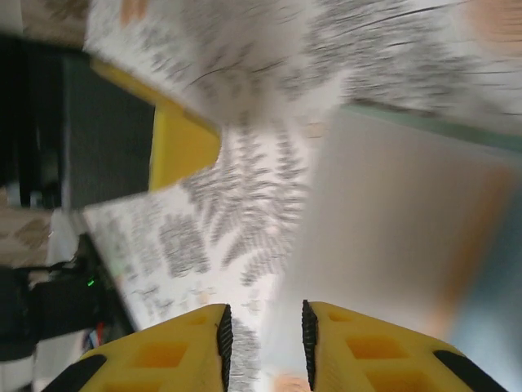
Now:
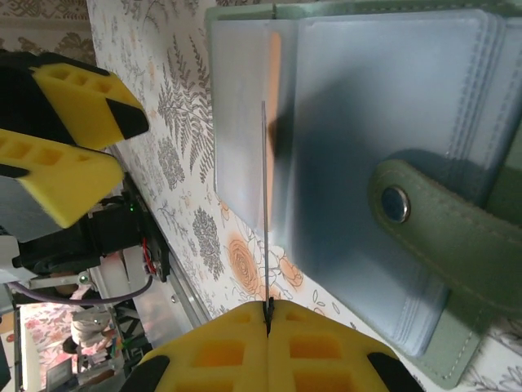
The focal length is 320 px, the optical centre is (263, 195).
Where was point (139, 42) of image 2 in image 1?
hidden
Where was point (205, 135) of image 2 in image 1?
[269, 234]
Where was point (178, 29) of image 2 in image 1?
[253, 108]
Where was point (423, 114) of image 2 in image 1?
out of view
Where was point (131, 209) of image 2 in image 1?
[89, 283]
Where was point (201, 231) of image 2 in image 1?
hidden
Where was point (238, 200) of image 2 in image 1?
hidden
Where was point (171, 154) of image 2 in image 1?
[188, 237]
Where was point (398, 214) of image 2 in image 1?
moved
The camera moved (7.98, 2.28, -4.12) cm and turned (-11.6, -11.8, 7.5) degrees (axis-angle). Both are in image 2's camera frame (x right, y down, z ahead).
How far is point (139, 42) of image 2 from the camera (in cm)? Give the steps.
In image 1: hidden, so can't triangulate
Estimated depth ~ 29.7 cm
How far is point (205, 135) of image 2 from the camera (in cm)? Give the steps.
In image 1: (269, 234)
Lens distortion: small
Without the rotation = (269, 234) rotated by (11.6, 11.8, -7.5) degrees = (337, 164)
Shift in x = 337 - 205 = 132 px
Pixels from centre = 337 - 263 = 74 px
Depth = (focal length * move right - pixels from centre * move ahead) / shift = (320 * 7.98 - 74 * (-4.12)) / 132 = (2553.6 - (-304.88)) / 132 = 2858.48 / 132 = 21.7 cm
